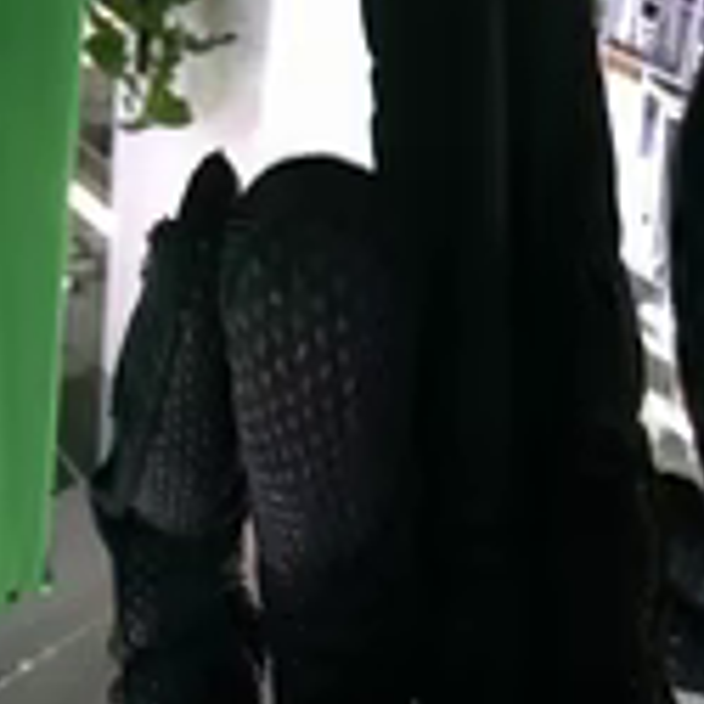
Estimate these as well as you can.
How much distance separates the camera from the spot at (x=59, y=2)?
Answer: I'd say 50.1in.
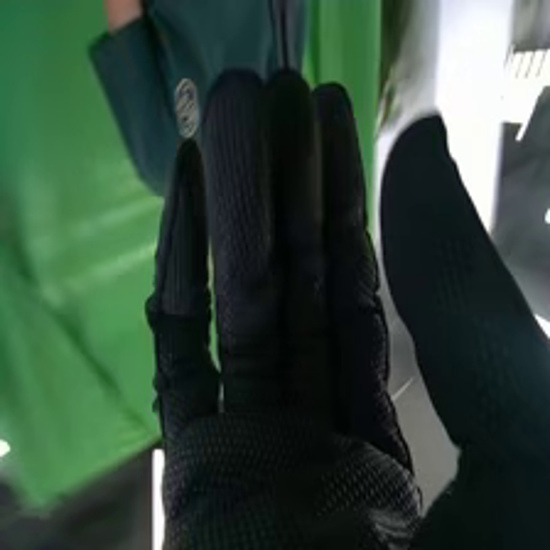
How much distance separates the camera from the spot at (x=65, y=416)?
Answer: I'd say 49.0in.
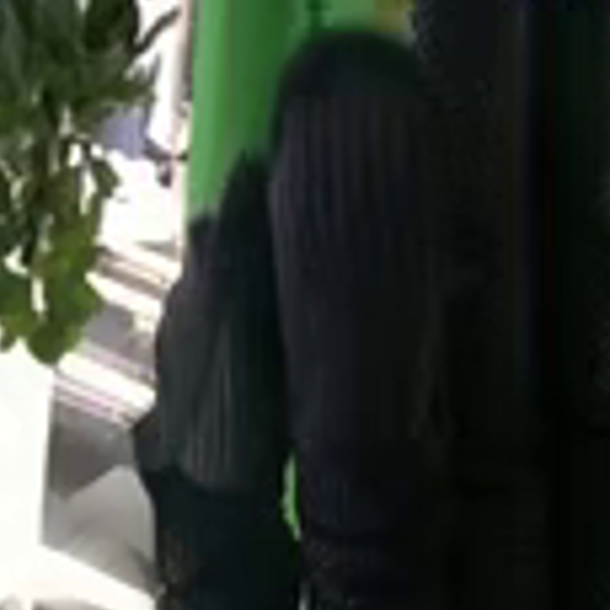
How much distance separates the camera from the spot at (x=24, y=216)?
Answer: I'd say 93.8in.
